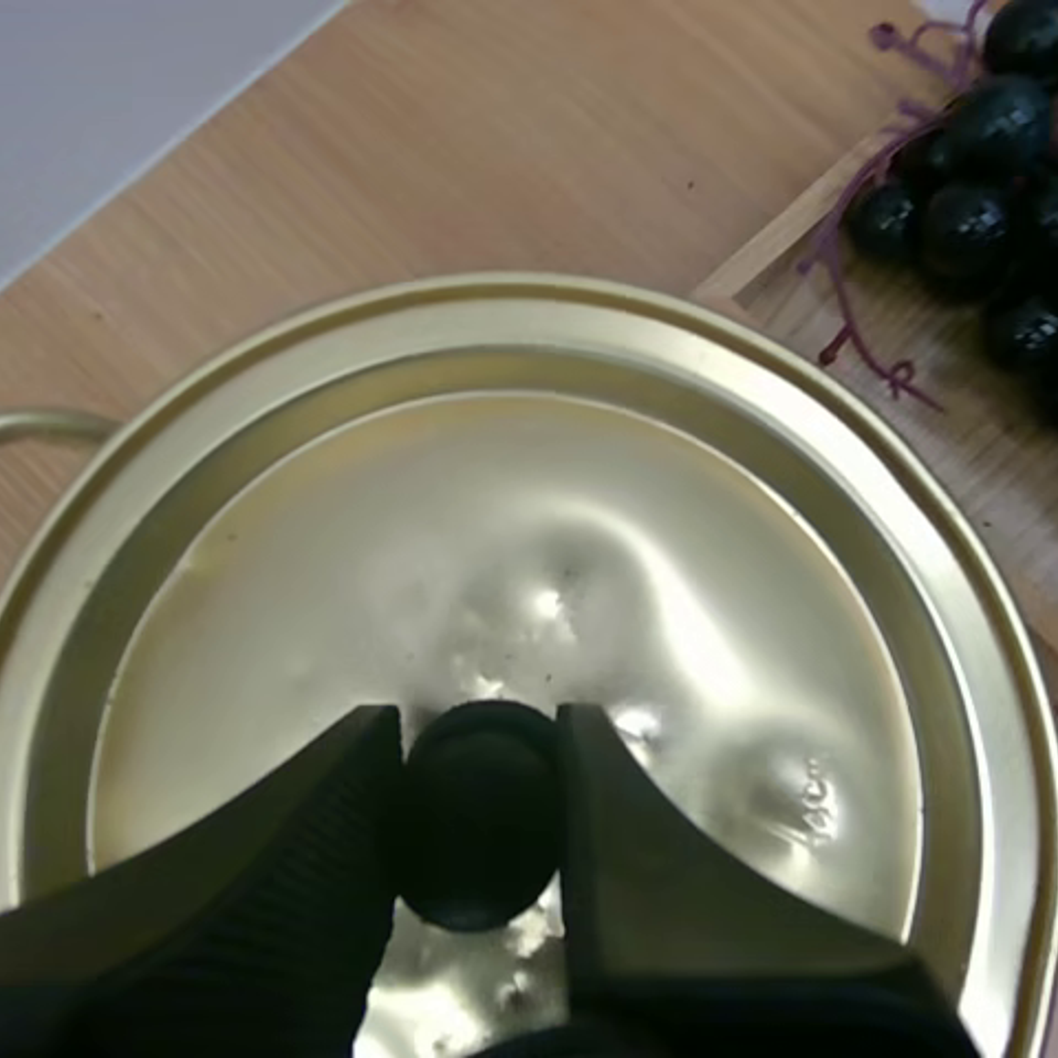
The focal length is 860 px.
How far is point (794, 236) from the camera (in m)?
0.21
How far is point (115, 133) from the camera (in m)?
0.25
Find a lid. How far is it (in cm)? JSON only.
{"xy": [538, 490], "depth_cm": 14.6}
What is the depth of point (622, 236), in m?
0.24
